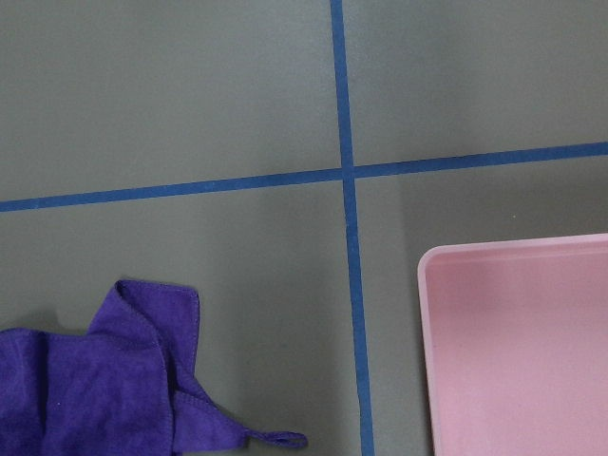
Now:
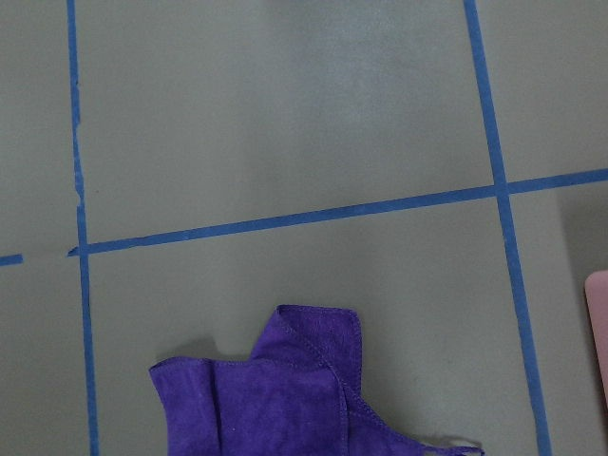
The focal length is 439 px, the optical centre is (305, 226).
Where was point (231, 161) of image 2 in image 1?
[87, 129]
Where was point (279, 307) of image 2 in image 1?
[118, 282]
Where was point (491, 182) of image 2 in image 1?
[339, 165]
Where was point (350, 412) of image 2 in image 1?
[177, 392]
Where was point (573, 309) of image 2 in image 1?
[406, 298]
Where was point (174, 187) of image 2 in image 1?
[29, 153]
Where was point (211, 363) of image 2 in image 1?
[44, 336]
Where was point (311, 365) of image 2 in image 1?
[145, 342]
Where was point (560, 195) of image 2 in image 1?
[404, 182]
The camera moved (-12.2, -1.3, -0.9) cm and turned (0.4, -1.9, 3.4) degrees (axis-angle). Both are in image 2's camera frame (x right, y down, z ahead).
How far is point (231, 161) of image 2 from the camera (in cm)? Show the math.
Match in image 1: (87, 129)
Lens distortion: small
With the camera's turn undone = (87, 129) rotated by (-0.4, 1.9, -3.4) degrees = (100, 146)
Shift in x = 100 − 231 = -131 px
Pixels from centre = 100 − 305 = -205 px
Depth = (focal length × move right − pixels from centre × move ahead) / shift = (439 × (-12.2) − (-205) × (-0.9)) / (-131) = (-5355.8 − 184.5) / (-131) = -5540.3 / (-131) = 42.3 cm
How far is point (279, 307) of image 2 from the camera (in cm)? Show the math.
Match in image 1: (118, 282)
Lens distortion: small
With the camera's turn undone = (118, 282) rotated by (-0.4, 1.9, -3.4) degrees = (138, 295)
Shift in x = 138 − 279 = -141 px
Pixels from centre = 138 − 305 = -167 px
Depth = (focal length × move right − pixels from centre × move ahead) / shift = (439 × (-12.2) − (-167) × (-0.9)) / (-141) = (-5355.8 − 150.3) / (-141) = -5506.1 / (-141) = 39.1 cm
